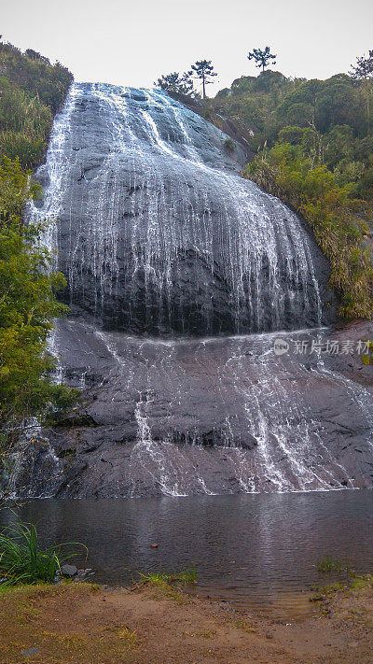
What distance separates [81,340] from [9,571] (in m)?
12.6

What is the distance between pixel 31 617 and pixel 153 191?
20.6 meters

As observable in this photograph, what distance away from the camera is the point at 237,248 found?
21.4 meters

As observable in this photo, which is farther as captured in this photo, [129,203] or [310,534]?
[129,203]

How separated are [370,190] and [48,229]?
17.9 m

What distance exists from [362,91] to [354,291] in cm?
2278

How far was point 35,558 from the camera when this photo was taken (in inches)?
225

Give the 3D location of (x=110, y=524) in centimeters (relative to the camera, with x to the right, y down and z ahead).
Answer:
(-148, 375, 904)

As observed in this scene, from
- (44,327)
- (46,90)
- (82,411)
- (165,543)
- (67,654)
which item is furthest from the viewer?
(46,90)

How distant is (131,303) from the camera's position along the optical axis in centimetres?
1974

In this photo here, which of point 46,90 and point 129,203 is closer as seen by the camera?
point 129,203

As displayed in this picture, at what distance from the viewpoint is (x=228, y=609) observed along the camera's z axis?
4.85 meters

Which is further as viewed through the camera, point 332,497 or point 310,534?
point 332,497

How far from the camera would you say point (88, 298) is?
19549mm

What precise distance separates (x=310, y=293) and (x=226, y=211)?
220 inches

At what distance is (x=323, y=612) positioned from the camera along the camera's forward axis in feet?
14.9

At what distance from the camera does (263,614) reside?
188 inches

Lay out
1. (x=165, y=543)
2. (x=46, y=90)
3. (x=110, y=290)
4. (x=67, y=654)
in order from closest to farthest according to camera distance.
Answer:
1. (x=67, y=654)
2. (x=165, y=543)
3. (x=110, y=290)
4. (x=46, y=90)

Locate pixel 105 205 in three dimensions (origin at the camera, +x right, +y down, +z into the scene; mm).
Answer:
(-3689, -5752, 21665)

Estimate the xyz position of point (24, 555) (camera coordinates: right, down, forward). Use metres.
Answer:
(-2.08, 2.87, 5.96)

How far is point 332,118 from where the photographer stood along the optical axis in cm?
3511

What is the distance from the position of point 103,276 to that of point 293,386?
913 centimetres

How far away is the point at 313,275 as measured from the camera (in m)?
21.7
